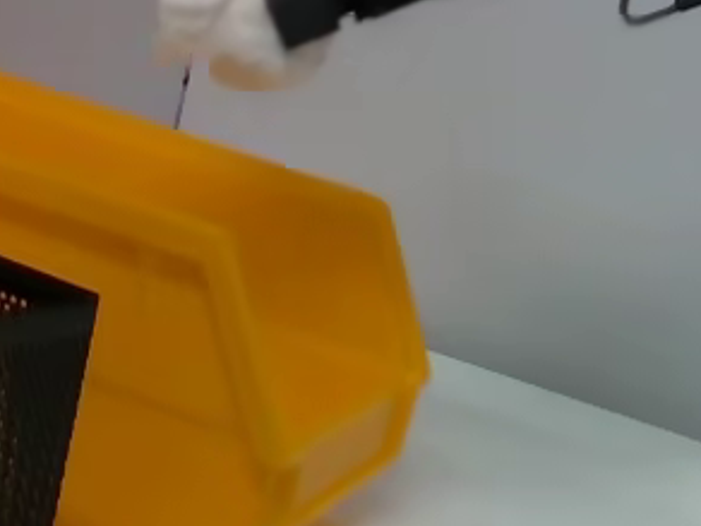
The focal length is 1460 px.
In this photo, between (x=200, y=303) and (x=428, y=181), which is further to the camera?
(x=428, y=181)

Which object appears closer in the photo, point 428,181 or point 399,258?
point 399,258

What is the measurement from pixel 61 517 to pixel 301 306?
0.14 meters

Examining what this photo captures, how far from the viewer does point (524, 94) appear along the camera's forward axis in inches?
32.89

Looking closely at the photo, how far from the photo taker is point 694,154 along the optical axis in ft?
2.67

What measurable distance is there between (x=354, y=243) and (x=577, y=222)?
302mm

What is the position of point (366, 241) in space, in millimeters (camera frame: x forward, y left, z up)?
(561, -6, 8)

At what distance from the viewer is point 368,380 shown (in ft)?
1.84

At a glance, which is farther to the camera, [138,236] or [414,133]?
[414,133]

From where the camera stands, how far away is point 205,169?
0.58 meters

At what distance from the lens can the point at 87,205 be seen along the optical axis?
45.6cm

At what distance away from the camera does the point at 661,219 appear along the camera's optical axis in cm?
82.2

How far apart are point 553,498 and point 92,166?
243mm

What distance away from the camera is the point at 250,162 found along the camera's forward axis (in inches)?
22.73

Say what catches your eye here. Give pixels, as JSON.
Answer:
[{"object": "trash can", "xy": [109, 339]}]

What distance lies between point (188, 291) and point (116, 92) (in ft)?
1.29

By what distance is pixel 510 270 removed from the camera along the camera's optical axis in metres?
0.85

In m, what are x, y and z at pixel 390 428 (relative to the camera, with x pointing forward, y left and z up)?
(0.550, -0.015, -0.062)
